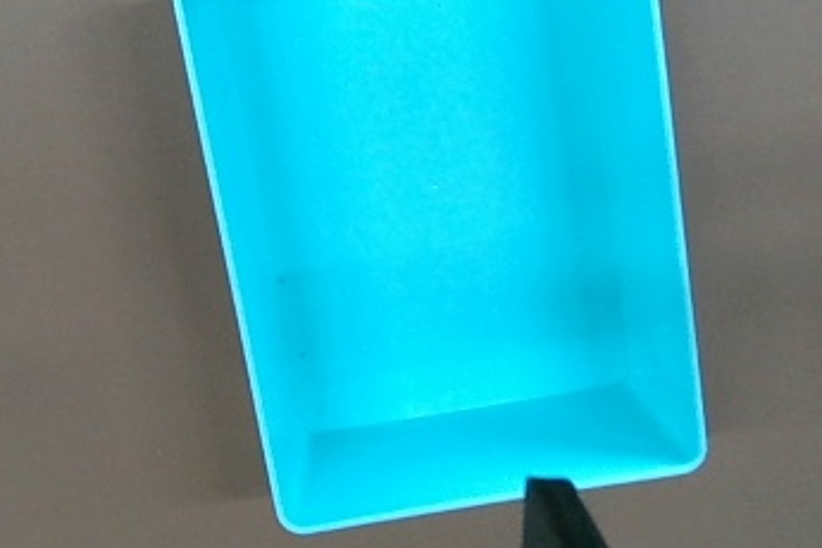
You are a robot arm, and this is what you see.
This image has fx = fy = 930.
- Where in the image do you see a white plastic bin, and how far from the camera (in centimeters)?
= not in frame
